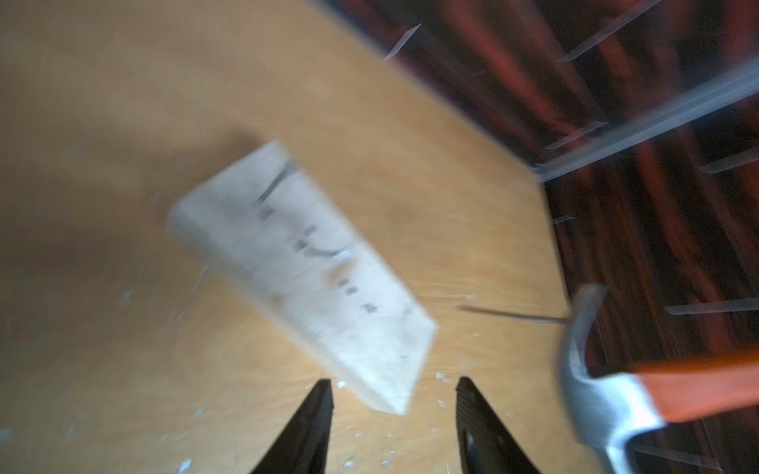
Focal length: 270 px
Operator: Still short of the hammer at (620, 405) after the jaws advance 46 millimetres straight ahead?
Robot: No.
Operator: by how far is the hammer at (620, 405) above or below the gripper axis in the wrist cam image
Report lengths in millimeters. No need to be exact. Say it as you would aloud.
Robot: Down forty-four millimetres.
Operator: quick check: the hammer at (620, 405) left or right of the tool tip
Robot: Right.
